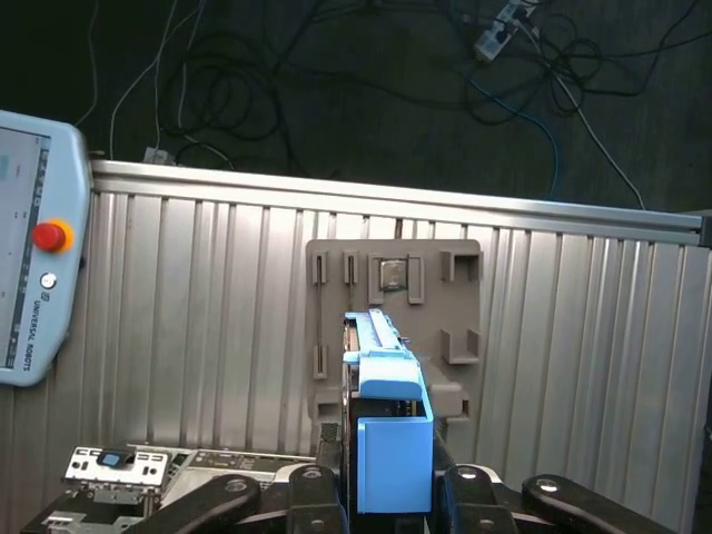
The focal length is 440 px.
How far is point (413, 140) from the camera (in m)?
1.317
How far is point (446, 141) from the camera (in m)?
1.322
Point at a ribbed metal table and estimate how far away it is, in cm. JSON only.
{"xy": [200, 322], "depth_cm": 52.1}
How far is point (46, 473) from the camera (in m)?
0.523
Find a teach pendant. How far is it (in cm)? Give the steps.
Position in the image: (33, 256)
Edge pixels: (45, 119), (45, 375)
Apparent size = 375 − 119 = 256 px
Actual size ≈ 28.4 cm
Distance from the camera = focal length × actual size / apparent size = 440 × 28.4 / 256 = 48.8 cm
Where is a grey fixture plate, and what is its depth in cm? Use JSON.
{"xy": [396, 300], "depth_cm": 52.1}
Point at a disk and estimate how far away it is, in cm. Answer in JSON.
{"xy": [392, 439], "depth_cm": 11.7}
